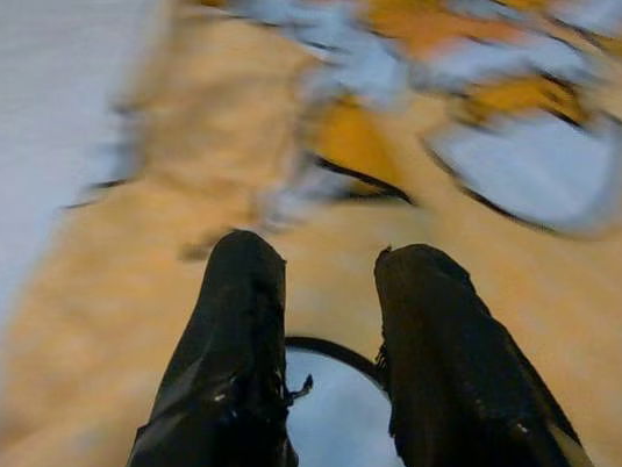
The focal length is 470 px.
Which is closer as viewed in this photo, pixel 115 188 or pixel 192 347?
pixel 192 347

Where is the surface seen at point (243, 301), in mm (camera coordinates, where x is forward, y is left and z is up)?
(73, 10, -11)

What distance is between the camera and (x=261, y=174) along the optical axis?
11.46 inches

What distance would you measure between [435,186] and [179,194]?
0.173 metres

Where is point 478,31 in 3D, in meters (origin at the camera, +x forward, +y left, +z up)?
(0.445, -0.157, 0.189)

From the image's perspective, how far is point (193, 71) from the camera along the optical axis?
0.331 m

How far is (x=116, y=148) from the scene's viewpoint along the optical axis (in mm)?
349

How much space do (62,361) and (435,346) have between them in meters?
0.243

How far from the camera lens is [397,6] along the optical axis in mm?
512

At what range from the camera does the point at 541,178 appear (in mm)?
297

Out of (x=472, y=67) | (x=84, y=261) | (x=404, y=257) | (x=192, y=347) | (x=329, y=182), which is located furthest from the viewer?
(x=472, y=67)

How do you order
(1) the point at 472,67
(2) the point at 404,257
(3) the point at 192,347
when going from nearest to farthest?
(3) the point at 192,347 < (2) the point at 404,257 < (1) the point at 472,67

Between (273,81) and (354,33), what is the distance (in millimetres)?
133

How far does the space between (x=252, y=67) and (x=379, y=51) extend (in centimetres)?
13.0

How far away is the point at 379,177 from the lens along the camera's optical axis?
0.236 metres

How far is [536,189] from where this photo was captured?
29.1 centimetres

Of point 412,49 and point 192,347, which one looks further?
point 412,49

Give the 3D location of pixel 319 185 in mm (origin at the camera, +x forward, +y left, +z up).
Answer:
(239, -4, 24)

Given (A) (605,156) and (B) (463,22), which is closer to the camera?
(A) (605,156)

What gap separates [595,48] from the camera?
1.295ft

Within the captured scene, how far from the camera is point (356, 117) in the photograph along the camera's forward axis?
10.62 inches

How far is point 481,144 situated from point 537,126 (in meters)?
0.046

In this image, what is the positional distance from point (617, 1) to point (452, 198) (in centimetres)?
33.6
